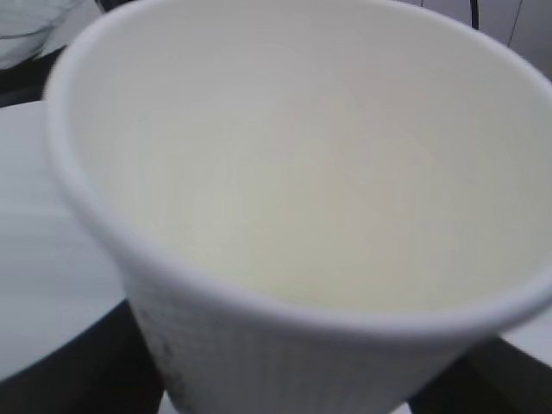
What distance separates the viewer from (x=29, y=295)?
0.854ft

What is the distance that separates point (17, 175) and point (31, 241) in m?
0.096

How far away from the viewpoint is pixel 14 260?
11.20 inches

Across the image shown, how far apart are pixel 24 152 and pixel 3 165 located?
24 millimetres

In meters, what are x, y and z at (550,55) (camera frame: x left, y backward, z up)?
(-0.788, -1.227, 0.394)

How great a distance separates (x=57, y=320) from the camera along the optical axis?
246mm

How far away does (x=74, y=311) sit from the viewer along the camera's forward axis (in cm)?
25.1

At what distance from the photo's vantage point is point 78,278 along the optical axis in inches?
10.74

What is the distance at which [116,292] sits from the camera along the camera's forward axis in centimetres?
26.2

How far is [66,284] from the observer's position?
0.881ft

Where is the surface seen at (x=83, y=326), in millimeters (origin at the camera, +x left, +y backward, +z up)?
(109, -243, -76)

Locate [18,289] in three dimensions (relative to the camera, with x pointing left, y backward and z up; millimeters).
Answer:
(159, -265, -60)

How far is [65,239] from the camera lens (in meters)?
0.302

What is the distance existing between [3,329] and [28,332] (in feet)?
0.048

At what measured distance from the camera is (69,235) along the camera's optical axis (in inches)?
12.01

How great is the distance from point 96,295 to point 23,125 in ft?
0.887
